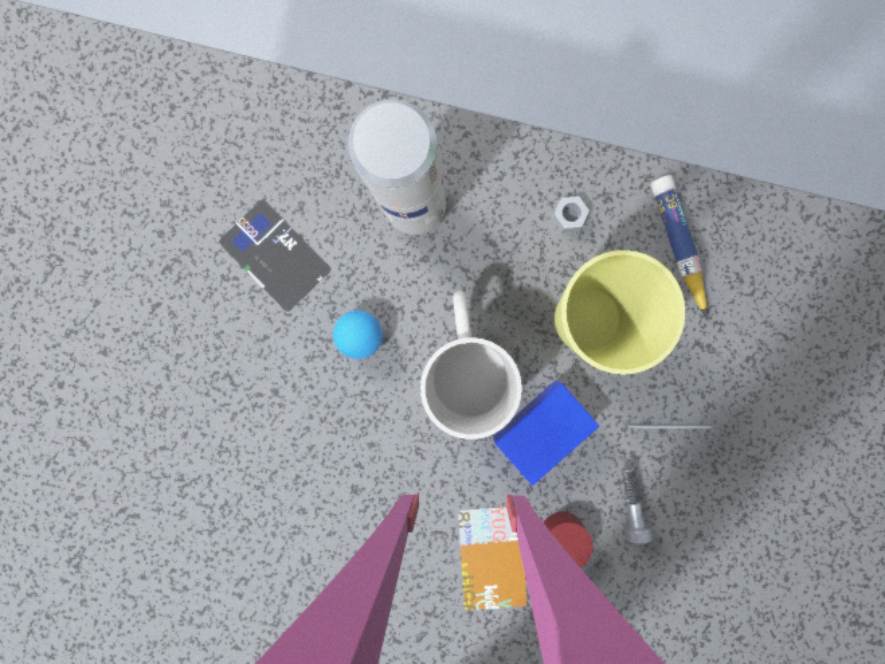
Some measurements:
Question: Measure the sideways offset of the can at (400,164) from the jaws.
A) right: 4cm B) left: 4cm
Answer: B

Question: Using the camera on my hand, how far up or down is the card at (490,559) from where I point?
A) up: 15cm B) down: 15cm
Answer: B

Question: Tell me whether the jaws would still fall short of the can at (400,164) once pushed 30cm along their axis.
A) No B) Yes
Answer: A

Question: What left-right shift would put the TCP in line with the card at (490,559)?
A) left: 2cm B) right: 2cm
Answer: B

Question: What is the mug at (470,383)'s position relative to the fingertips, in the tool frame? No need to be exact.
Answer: right: 1cm; up: 0cm; forward: 27cm

